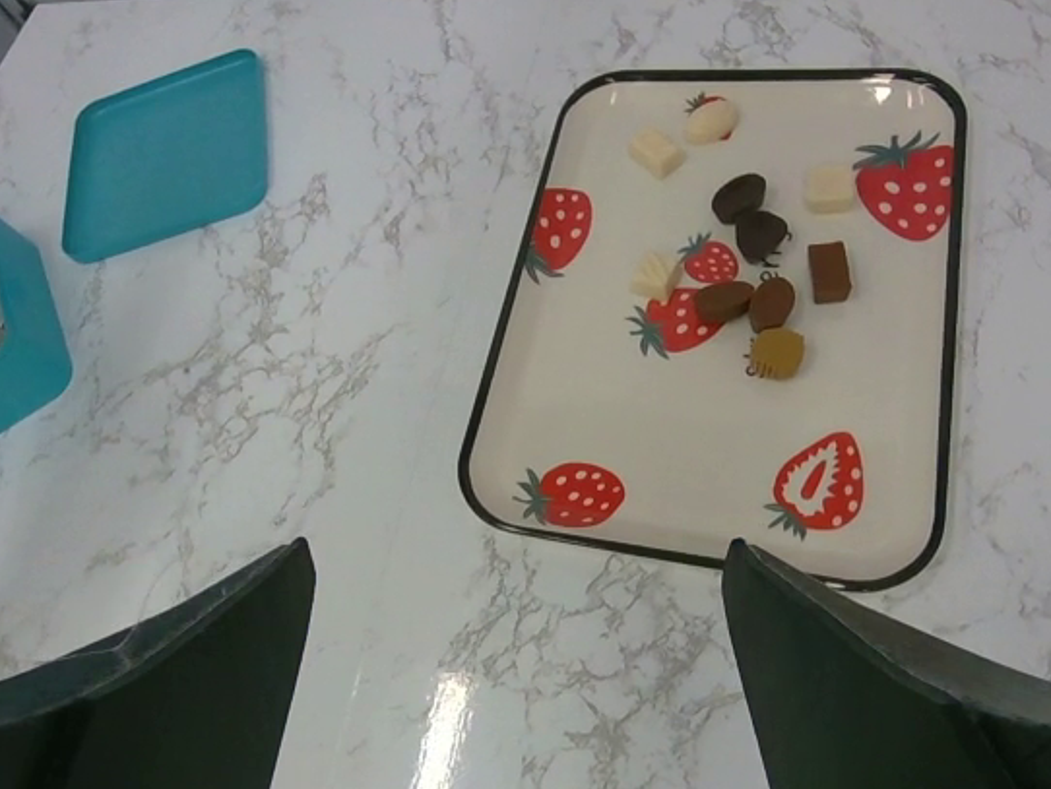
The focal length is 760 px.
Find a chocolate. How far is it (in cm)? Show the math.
Pixel: (827, 256)
Opposite edges: (826, 244), (834, 302)
Size in pixels = sqrt((834 - 826)^2 + (302 - 244)^2) = 59 px
Physical size ≈ 3.6 cm
Distance = focal length * physical size / size in pixels = 760 * 3.6 / 59 = 46.4 cm
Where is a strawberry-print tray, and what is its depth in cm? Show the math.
Pixel: (633, 431)
Opposite edges: (512, 274), (955, 340)
Size in pixels = sqrt((955 - 512)^2 + (340 - 274)^2) = 448 px
Physical size ≈ 27.0 cm
Distance = focal length * physical size / size in pixels = 760 * 27.0 / 448 = 45.8 cm
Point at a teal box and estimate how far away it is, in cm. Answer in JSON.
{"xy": [26, 373], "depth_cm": 54.8}
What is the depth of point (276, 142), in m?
0.629
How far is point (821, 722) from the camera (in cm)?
10.1
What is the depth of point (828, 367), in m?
0.440
